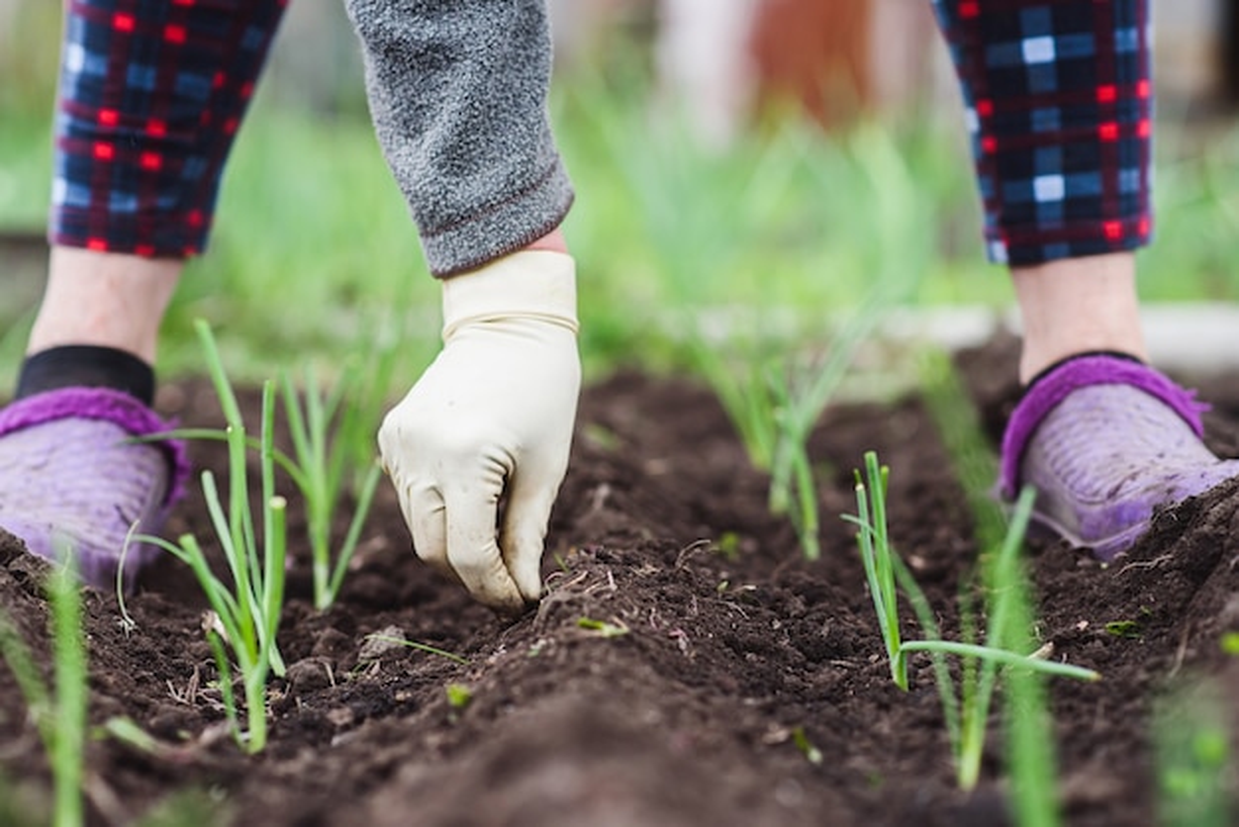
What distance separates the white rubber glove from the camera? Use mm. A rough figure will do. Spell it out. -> nine hundred seventy-four millimetres
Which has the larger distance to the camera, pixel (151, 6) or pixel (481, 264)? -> pixel (151, 6)
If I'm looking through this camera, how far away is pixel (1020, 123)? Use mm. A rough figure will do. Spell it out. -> one thousand one hundred ninety-eight millimetres
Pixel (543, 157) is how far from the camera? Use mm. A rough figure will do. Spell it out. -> nine hundred ninety-two millimetres
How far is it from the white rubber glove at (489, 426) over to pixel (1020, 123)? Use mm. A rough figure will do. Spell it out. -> four hundred four millimetres
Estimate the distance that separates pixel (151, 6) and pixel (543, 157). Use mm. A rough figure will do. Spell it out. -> three hundred seven millimetres
